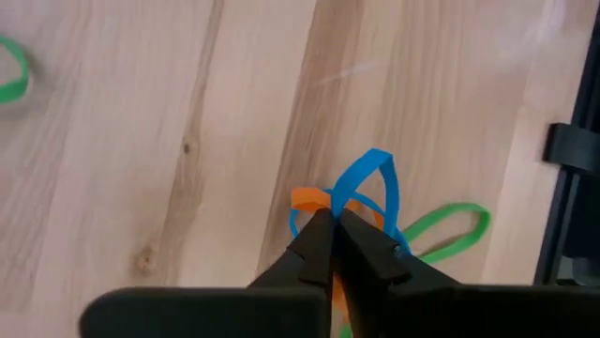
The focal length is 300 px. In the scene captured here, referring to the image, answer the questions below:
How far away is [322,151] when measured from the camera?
0.156 m

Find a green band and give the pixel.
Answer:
(448,225)

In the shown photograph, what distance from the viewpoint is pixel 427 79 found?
0.169 metres

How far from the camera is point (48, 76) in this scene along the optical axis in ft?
0.407

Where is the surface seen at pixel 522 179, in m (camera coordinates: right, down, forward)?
(0.140, 0.005, 0.191)

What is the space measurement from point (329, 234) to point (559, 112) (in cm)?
20.3

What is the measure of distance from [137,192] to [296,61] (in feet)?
0.316

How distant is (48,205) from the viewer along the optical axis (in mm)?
127

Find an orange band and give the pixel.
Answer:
[307,199]

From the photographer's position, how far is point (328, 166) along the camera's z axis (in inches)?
6.21

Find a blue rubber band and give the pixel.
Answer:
(367, 192)

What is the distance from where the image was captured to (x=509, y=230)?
0.628ft

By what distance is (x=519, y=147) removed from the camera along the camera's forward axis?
0.189 meters

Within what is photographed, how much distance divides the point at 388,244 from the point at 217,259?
99 millimetres

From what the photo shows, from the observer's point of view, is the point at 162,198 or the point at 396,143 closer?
the point at 162,198

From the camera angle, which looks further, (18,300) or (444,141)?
(444,141)

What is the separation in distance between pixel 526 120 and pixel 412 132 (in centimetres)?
8.2

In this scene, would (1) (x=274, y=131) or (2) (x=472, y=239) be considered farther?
(2) (x=472, y=239)

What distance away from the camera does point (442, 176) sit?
0.577 feet

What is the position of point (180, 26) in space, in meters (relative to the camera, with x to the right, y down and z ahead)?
(-0.055, -0.065, 0.135)
